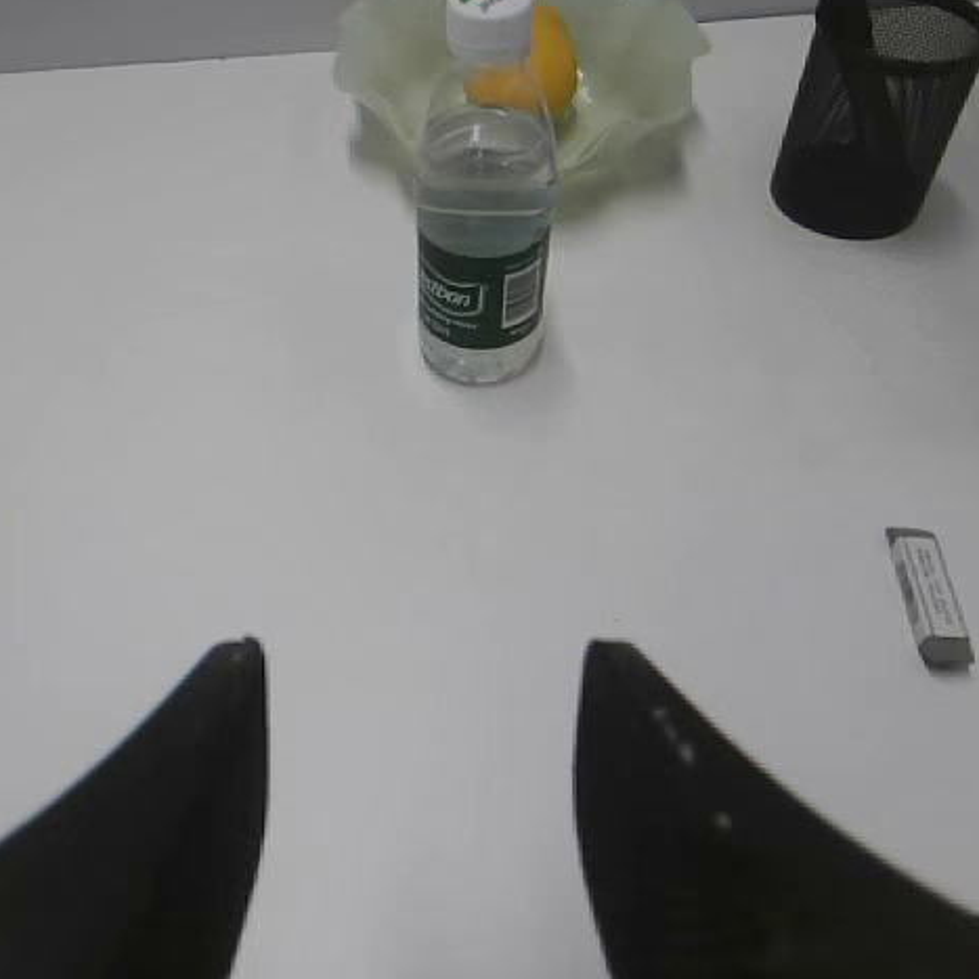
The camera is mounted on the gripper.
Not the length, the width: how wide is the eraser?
Roughly 0.7 inches
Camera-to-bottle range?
Roughly 15.8 inches
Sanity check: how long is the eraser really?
Roughly 2.2 inches
